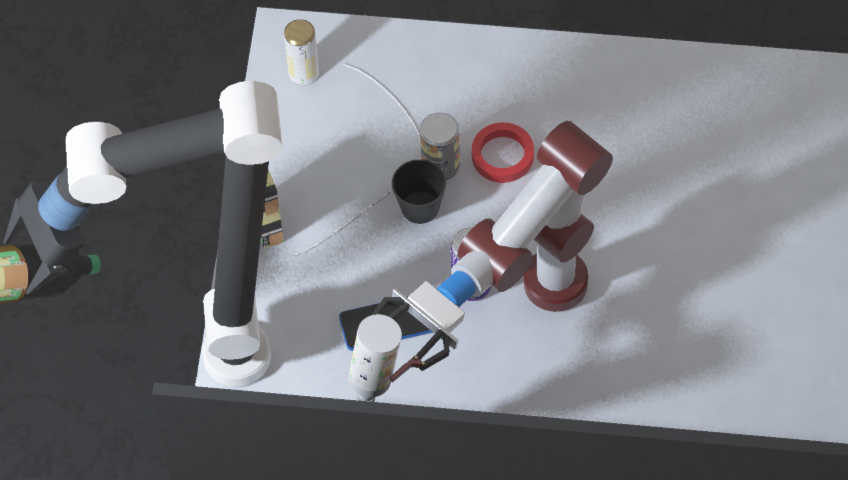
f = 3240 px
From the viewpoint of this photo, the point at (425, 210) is 17.7 ft away.
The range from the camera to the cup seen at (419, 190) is 18.0 ft.
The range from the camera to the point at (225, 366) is 17.3 ft.
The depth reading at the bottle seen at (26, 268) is 16.3 ft.
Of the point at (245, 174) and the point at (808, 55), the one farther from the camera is the point at (808, 55).
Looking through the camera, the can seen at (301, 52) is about 18.0 ft away.
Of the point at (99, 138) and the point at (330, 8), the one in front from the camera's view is the point at (99, 138).
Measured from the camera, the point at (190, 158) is 15.5 ft away.
